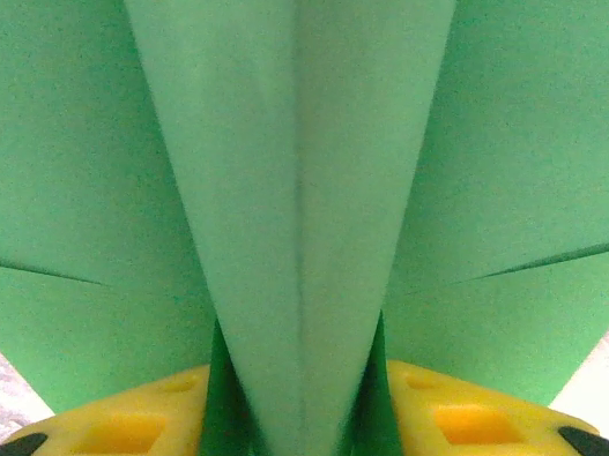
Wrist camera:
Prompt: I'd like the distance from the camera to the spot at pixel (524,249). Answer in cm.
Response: 7.3 cm or so.

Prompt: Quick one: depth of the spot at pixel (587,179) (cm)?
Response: Around 6.9 cm.

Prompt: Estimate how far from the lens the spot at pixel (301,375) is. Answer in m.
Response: Depth: 0.061 m.

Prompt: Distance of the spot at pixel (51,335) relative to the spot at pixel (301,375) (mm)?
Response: Around 44 mm.

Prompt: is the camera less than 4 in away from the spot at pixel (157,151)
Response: yep

